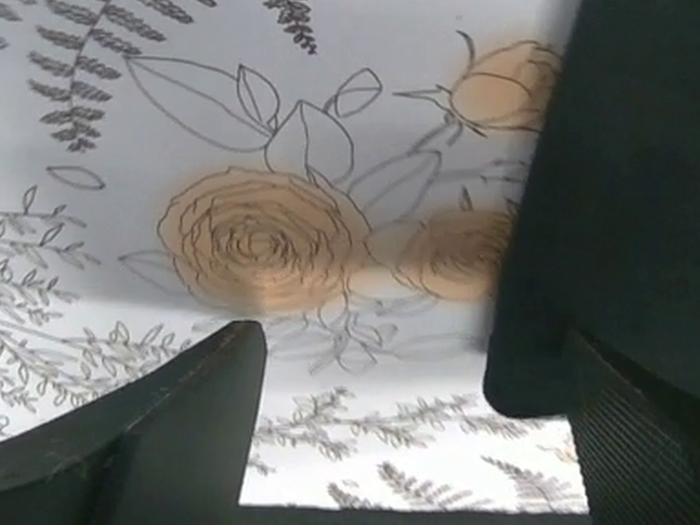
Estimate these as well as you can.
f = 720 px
Tell me which of the point at [327, 2] and the point at [268, 208] sits nearer to the lens. Reply in plain English. -> The point at [327, 2] is nearer the lens.
How far apart are the point at [573, 321] and the point at [267, 518] in real space, point to point? Reply in plain English. -> Somewhere around 12.9 cm.
How far away does the point at [267, 518] sit from the point where this was shot? Reply in plain English. -> I'd say 23.3 cm.
What's the camera's distance to the point at [695, 341]? Reply in plain English. -> 15.7 cm, roughly.
What's the camera depth reading for the point at [314, 247]? Reply in plain English. -> Looks like 14.3 cm.
What depth does the camera see the point at [369, 37] at? Reply in plain English. -> Around 10.9 cm.
Estimate the camera's range to the point at [573, 321]. Reply in plain English. -> Approximately 15.4 cm.
